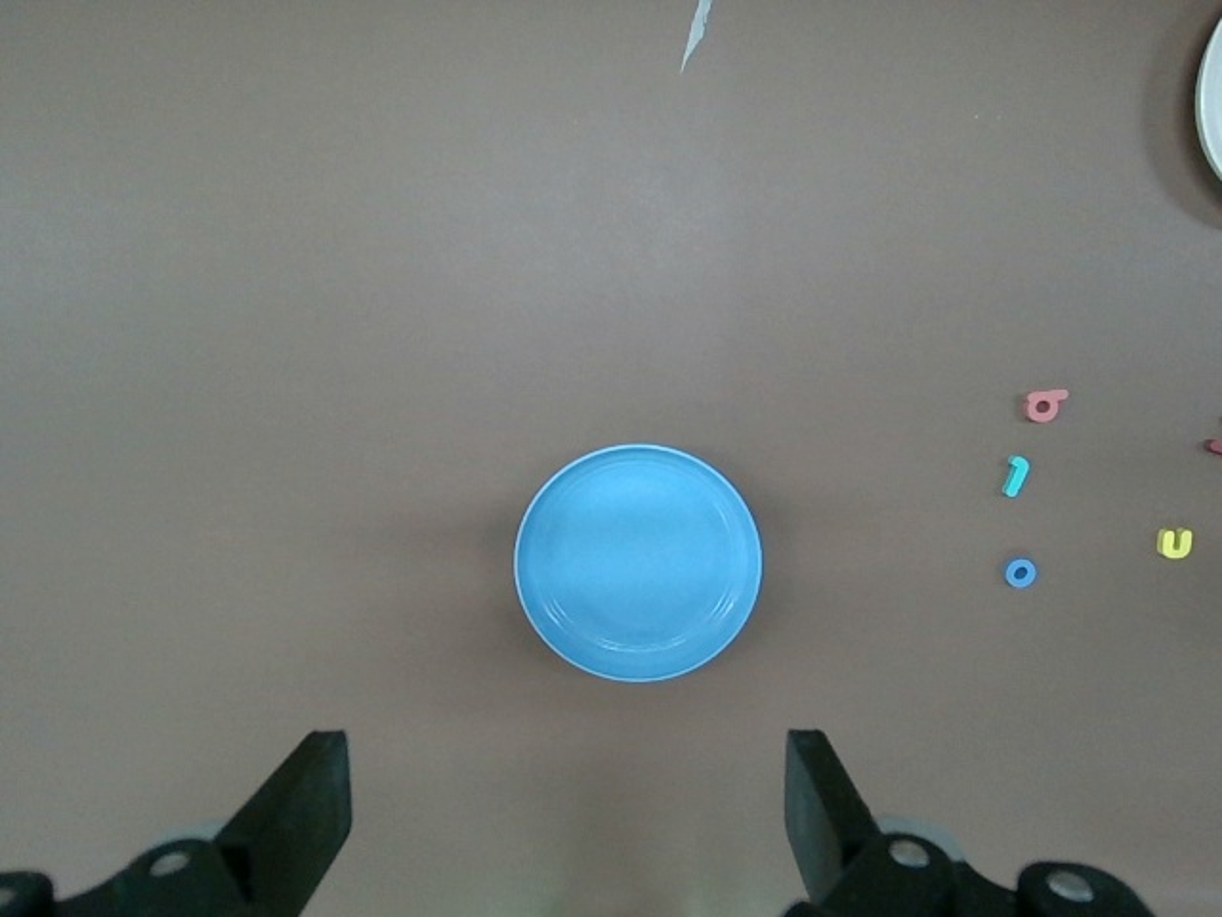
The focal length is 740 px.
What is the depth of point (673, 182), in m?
0.566
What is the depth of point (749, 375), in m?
0.591
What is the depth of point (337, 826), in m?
0.145
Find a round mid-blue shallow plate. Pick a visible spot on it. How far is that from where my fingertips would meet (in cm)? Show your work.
Where the fingertips would meet: pixel (570, 746), depth ≈ 16.4 cm
Round mid-blue shallow plate: pixel (638, 558), depth ≈ 61.1 cm
Ahead = object depth - fingertip depth = 61.1 - 16.4 = 44.7 cm
Right of the fingertips ≈ 2.8 cm
Down from the fingertips ≈ 1.3 cm
Straight-line distance = √(ahead² + right² + down²) = √(44.7² + 2.8² + 1.3²) = 44.8 cm
